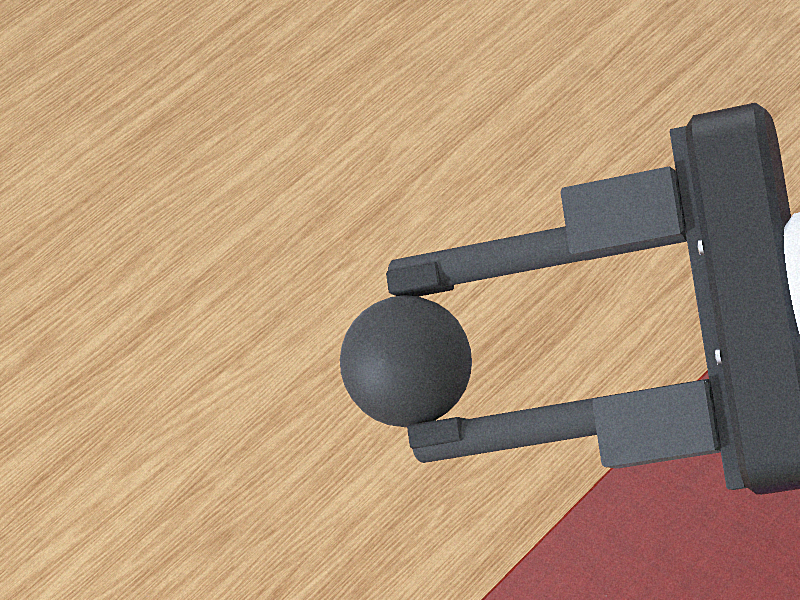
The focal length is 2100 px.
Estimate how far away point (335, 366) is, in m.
1.968
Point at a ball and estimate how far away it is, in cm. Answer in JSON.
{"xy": [405, 361], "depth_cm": 65.9}
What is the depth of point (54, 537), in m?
1.847
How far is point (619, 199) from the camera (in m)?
0.654
